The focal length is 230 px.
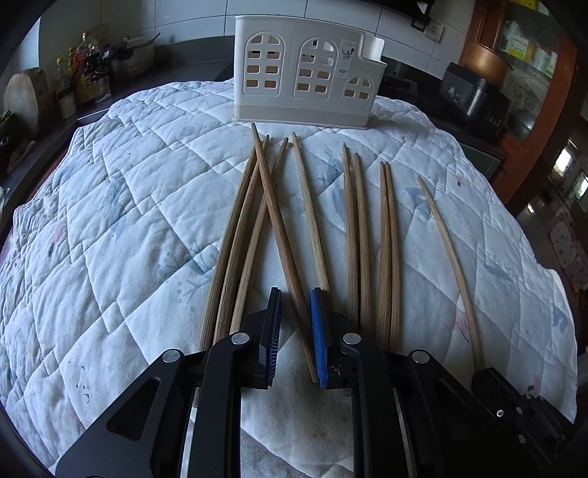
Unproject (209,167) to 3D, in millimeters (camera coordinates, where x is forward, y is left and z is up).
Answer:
(193, 81, 65)

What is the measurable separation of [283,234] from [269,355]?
8.8 cm

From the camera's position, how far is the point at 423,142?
313 mm

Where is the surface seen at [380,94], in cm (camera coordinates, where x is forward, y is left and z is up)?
(57.9, -26.8, 45.5)

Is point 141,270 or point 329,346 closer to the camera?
point 329,346

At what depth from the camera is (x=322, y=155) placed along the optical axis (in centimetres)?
22.9

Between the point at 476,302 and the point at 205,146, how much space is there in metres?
0.301

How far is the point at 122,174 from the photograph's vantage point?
178mm

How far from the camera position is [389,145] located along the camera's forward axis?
274 mm

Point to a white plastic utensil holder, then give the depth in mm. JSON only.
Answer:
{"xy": [305, 79], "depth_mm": 224}

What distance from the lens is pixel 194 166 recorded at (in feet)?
0.631

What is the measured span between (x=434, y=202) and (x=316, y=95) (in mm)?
190

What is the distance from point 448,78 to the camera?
610mm

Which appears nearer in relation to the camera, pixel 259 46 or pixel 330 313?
pixel 330 313

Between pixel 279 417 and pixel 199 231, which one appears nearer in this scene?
pixel 279 417

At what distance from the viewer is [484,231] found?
199 mm

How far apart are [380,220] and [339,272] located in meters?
0.067

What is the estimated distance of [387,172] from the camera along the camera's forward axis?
0.733 ft

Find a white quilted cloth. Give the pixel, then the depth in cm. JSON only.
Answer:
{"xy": [110, 228], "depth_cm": 13.7}
